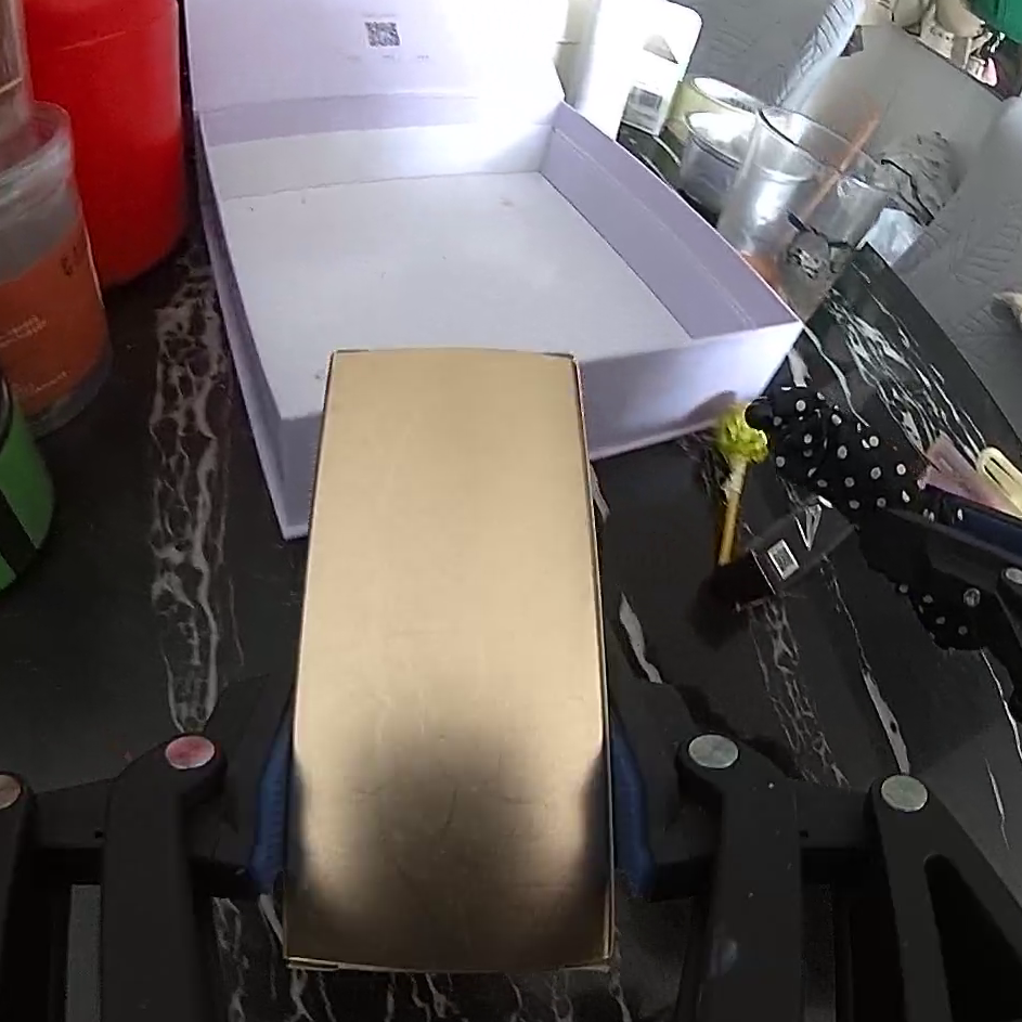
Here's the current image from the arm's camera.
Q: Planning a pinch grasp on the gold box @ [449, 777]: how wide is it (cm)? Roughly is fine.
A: 4 cm
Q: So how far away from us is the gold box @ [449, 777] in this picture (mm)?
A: 83 mm
